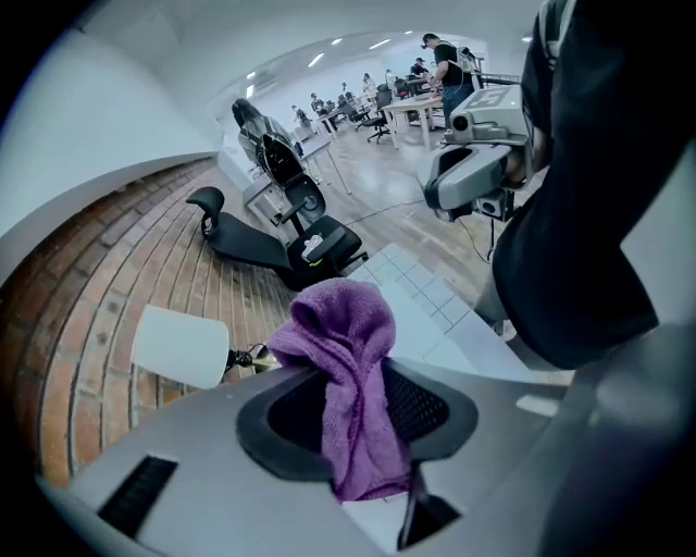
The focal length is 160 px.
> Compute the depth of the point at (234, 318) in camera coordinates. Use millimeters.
565 mm.
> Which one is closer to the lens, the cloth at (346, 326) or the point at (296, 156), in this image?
The cloth at (346, 326).
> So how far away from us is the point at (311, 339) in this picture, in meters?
0.090 m.
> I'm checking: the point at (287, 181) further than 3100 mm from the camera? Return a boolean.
False
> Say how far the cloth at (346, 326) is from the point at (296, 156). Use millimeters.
1741 mm.
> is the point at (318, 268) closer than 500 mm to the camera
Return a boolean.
False
